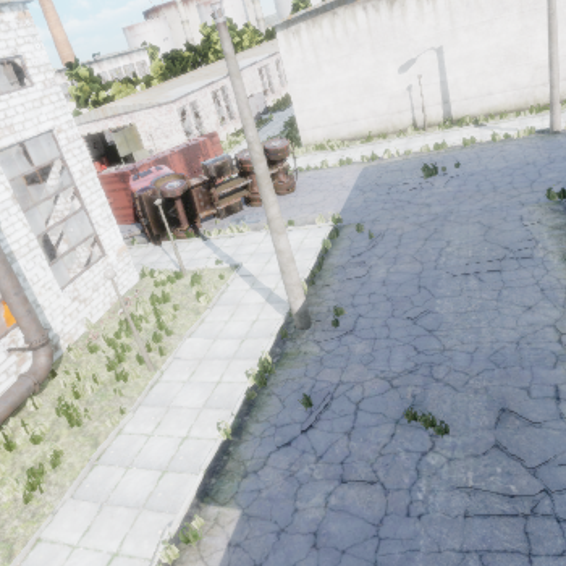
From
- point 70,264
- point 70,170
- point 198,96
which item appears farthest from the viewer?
point 198,96

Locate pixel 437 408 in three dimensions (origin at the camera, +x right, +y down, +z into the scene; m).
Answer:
(3.32, 2.68, 11.43)

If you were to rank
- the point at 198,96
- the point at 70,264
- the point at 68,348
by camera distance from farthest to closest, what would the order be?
the point at 198,96
the point at 70,264
the point at 68,348

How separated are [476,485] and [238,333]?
333 inches

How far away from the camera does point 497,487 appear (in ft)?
30.9

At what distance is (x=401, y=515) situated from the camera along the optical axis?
9.47m

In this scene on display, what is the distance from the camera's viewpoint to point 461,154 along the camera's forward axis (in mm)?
25940

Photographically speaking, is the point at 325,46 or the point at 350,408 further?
the point at 325,46

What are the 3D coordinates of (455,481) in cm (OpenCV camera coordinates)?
(316, 362, 980)

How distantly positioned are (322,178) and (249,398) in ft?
57.5

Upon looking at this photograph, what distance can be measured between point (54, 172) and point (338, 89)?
63.1ft

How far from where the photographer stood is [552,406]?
10765 millimetres

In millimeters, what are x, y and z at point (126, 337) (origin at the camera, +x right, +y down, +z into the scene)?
(-5387, 1827, 17749)

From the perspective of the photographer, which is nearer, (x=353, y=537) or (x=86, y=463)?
(x=353, y=537)

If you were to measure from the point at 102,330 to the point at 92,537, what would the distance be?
9128mm

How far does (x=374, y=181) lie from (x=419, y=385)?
1533 cm

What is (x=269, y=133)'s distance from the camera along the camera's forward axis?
4317cm

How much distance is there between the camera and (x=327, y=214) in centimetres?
2329

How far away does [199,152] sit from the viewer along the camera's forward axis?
30.2m

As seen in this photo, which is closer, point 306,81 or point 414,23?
point 414,23

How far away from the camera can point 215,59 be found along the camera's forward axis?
7529cm

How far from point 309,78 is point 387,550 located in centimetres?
2934

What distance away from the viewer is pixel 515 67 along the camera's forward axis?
1139 inches
